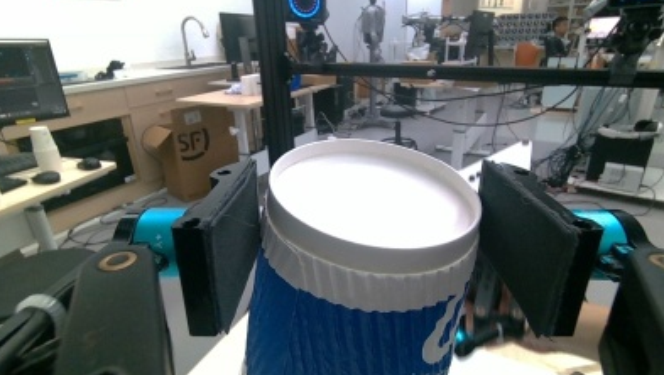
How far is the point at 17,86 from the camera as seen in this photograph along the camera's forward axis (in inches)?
57.10

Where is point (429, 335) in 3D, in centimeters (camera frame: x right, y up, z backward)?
(2.3, -3.4, -8.5)

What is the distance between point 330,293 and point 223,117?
2.713 metres

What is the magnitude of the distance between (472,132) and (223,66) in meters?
2.101

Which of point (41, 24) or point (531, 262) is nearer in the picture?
point (531, 262)

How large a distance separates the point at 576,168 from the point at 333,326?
317.9 centimetres

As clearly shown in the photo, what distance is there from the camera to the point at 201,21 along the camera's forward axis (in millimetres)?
3206

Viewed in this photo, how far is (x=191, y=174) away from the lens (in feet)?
8.502

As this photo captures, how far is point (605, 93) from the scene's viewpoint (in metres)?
2.497

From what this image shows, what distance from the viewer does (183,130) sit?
2461 mm

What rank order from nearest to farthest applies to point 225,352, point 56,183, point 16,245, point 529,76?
point 225,352, point 529,76, point 56,183, point 16,245

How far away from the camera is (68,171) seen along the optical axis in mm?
1409

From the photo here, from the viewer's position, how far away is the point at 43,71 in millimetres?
1512

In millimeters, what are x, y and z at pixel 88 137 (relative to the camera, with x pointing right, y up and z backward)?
(-1570, 322, -2363)

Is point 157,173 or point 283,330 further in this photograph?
point 157,173

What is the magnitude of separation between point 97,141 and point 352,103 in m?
2.891

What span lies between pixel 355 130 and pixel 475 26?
5.419ft

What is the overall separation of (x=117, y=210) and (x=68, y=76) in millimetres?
931

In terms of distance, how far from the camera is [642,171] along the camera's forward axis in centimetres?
230.9

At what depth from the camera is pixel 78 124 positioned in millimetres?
2269

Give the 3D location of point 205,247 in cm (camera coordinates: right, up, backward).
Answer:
(-2.4, -1.1, -7.1)

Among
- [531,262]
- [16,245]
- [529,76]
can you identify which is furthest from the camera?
[16,245]

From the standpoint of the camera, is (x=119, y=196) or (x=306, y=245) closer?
(x=306, y=245)
